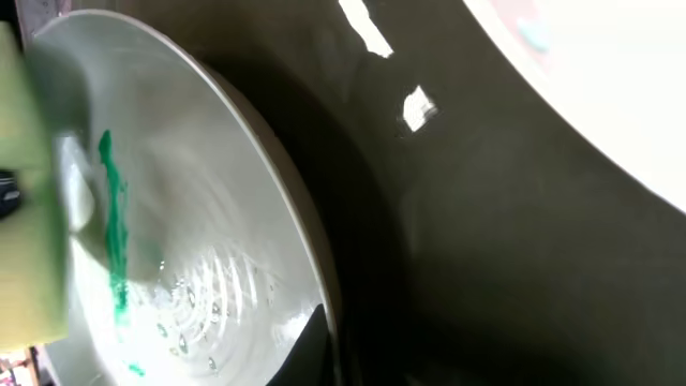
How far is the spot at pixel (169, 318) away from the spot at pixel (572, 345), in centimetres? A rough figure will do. ~15 centimetres
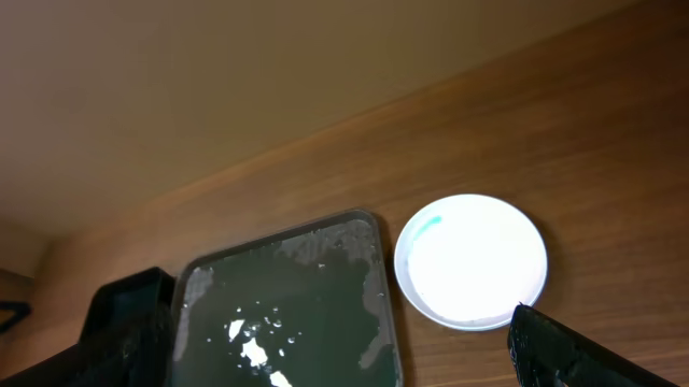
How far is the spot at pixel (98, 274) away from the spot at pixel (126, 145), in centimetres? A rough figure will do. ~32 centimetres
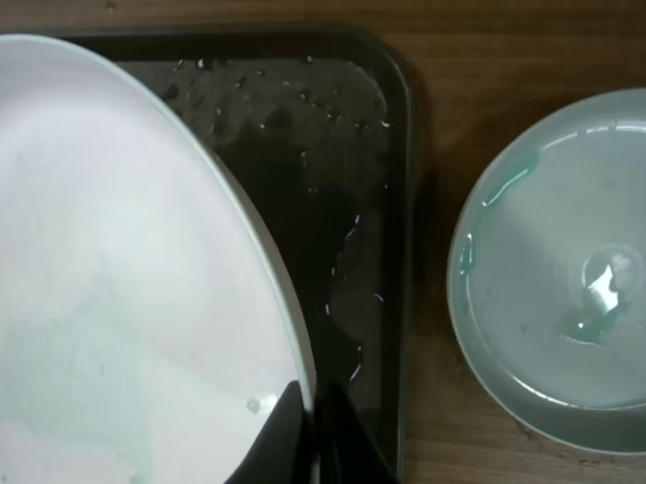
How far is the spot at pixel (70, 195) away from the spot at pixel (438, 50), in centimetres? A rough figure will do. ~20 centimetres
